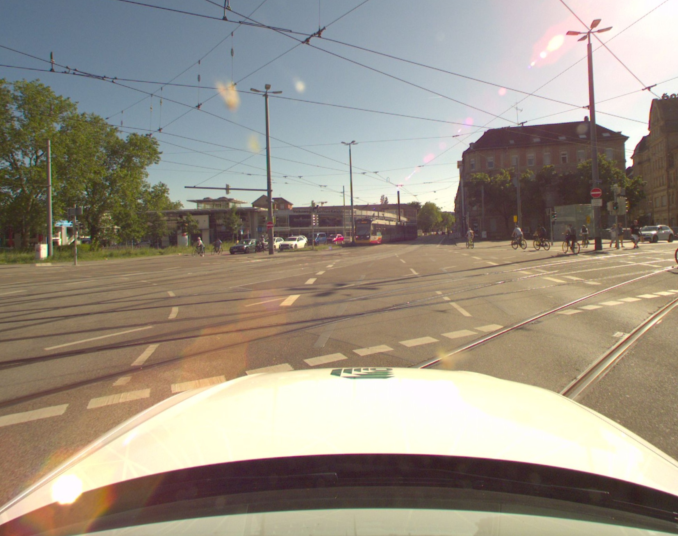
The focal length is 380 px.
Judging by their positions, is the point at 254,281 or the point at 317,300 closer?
the point at 317,300

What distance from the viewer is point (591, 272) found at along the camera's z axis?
460 inches

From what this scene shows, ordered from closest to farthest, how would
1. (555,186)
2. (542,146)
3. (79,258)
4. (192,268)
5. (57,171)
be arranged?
(192,268) < (79,258) < (57,171) < (555,186) < (542,146)

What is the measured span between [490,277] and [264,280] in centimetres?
734

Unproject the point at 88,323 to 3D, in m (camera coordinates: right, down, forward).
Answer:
(-4.56, 0.96, 7.30)

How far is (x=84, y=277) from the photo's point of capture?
1694 cm

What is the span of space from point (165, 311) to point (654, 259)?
18.6 meters

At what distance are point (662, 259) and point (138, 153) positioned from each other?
5742 cm

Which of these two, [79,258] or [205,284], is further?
[79,258]

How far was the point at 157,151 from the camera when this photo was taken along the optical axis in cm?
5480

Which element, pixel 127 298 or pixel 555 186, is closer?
pixel 127 298

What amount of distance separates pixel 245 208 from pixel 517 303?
236ft

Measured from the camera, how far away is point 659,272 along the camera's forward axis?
11264 millimetres

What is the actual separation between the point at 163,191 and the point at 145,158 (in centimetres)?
681

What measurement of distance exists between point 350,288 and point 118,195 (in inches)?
2042

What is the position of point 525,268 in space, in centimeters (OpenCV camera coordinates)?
(691, -1, 1381)

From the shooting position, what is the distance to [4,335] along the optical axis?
6620mm

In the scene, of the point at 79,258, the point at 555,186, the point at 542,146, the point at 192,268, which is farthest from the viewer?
the point at 542,146

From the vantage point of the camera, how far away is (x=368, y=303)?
26.2 ft

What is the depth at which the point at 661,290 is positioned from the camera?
8.17 metres

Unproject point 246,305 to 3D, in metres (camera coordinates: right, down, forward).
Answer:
(-1.96, 0.75, 8.34)

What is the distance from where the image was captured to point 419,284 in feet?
35.0

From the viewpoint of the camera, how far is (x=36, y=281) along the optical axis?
1570 centimetres
